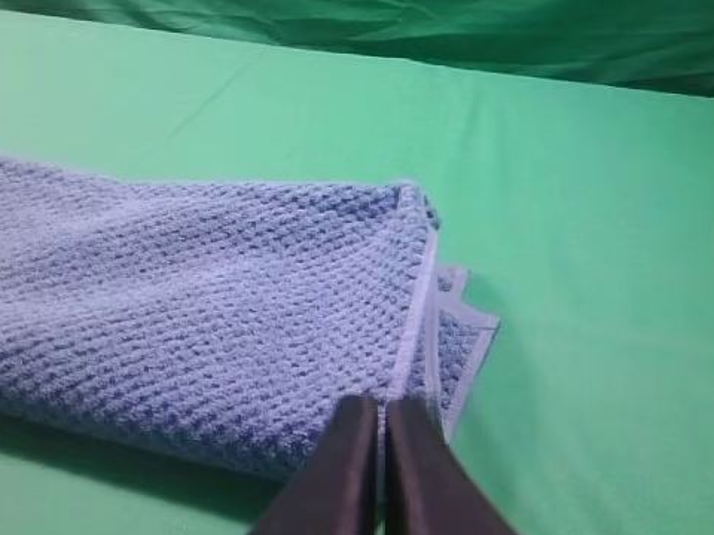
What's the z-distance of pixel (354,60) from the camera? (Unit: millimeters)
approximately 719 mm
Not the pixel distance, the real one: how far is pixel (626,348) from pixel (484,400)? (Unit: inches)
approximately 4 in
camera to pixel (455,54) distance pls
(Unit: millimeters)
approximately 739 mm
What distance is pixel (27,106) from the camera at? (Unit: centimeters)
approximately 64 cm
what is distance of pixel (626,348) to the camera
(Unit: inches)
approximately 16 in
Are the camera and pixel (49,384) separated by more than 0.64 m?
no
